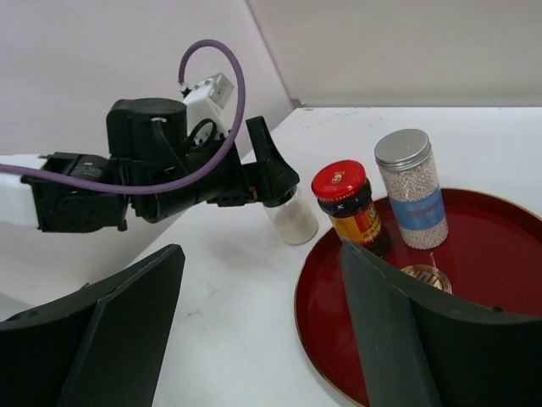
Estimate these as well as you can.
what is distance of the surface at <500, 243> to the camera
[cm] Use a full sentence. The depth of the surface at <500, 243> is 38.6cm.
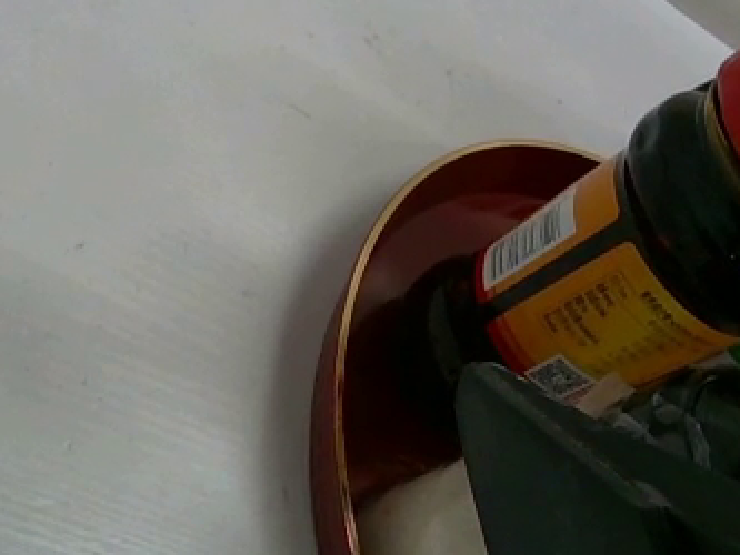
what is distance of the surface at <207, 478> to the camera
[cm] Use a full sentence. The depth of the surface at <207, 478> is 23.3cm.
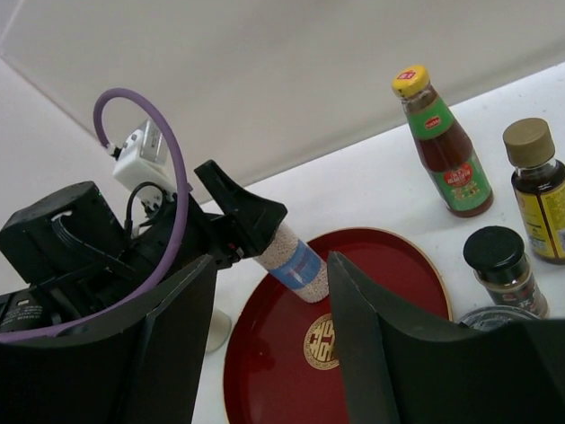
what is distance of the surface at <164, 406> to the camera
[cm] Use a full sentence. The depth of the surface at <164, 406> is 8.8cm.
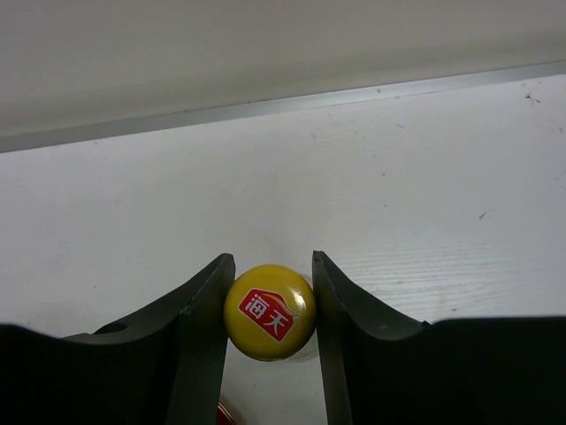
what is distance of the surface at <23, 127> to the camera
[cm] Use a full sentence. The depth of the surface at <23, 127> is 42.3cm.
